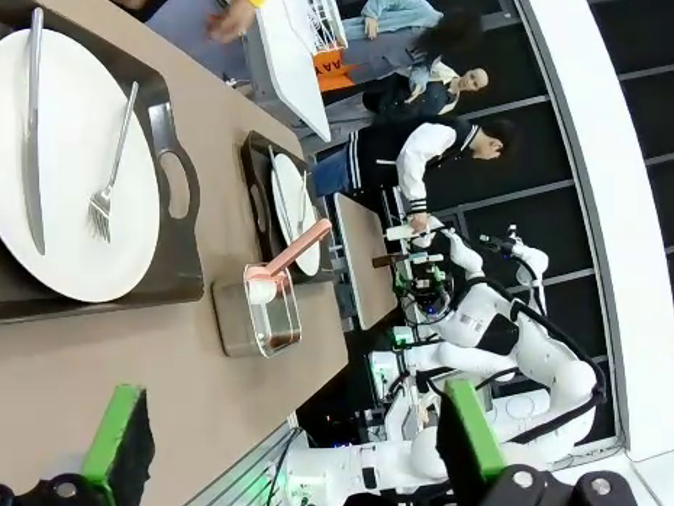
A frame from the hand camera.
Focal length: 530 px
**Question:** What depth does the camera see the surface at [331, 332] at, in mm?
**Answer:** 1197 millimetres

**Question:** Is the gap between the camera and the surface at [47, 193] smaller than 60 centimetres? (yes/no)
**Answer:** yes

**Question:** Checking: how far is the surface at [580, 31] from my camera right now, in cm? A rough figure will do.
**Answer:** 413 centimetres

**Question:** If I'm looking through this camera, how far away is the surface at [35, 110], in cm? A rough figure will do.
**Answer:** 37 centimetres

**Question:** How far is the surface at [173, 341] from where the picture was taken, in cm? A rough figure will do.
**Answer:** 56 centimetres

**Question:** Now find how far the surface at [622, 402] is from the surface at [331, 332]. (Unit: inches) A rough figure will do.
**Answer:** 167 inches

